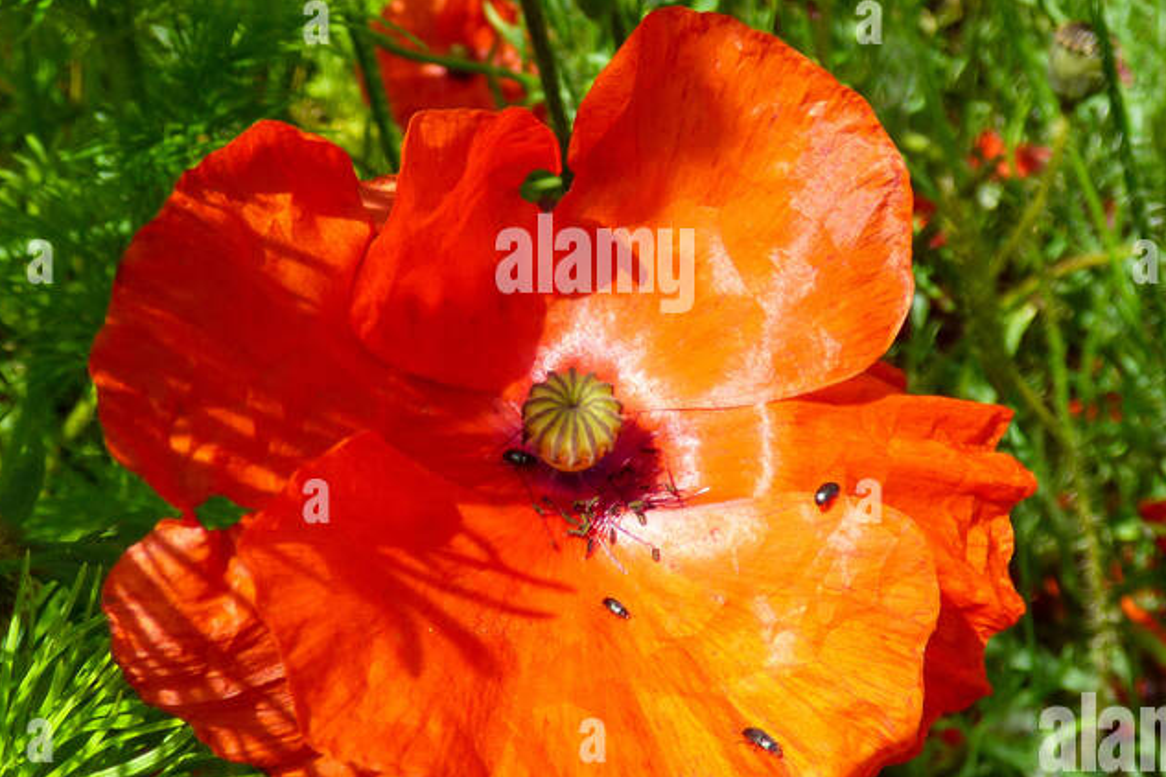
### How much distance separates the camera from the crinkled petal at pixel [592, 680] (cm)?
The crinkled petal at pixel [592, 680] sits about 18.1 cm away.

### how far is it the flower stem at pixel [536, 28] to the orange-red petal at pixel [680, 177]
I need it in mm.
I get 24 mm.

